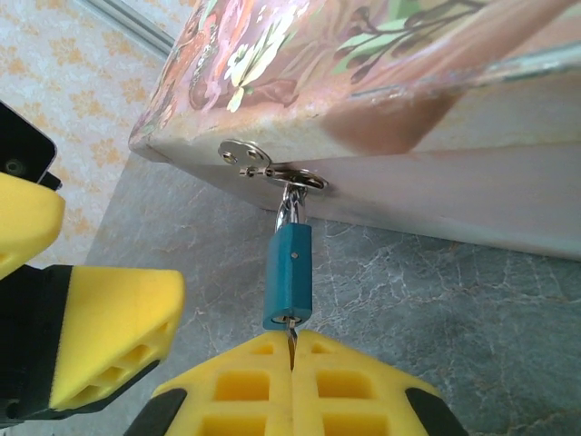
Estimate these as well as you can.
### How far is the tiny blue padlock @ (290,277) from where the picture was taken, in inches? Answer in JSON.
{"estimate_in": 3.6}

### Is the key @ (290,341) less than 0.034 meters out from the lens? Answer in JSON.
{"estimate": false}

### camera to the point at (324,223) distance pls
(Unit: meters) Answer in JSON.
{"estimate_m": 0.181}

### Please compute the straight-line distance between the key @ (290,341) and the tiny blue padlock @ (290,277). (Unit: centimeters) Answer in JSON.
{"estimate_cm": 1.6}

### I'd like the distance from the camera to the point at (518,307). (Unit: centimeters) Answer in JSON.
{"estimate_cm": 10.4}

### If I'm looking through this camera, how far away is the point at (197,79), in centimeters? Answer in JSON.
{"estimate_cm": 13.6}

